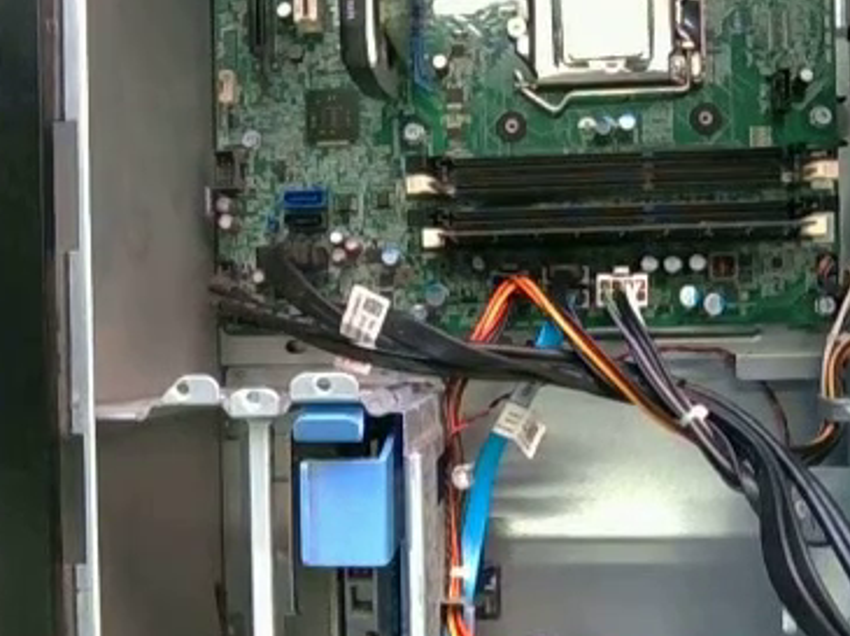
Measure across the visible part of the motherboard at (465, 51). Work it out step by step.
True size ~ 24.4 cm
Edges: (217, 51), (832, 51)
Size in the image = 832 - 217 = 615 px
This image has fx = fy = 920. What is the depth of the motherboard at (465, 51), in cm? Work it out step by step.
Depth = focal length * true size / size in the image = 920 * 24.4 / 615 = 36.5 cm
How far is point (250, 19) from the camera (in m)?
0.373
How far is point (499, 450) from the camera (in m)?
0.334
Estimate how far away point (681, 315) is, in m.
0.357
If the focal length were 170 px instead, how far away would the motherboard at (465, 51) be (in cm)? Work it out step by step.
Depth = focal length * true size / size in the image = 170 * 24.4 / 615 = 6.7 cm
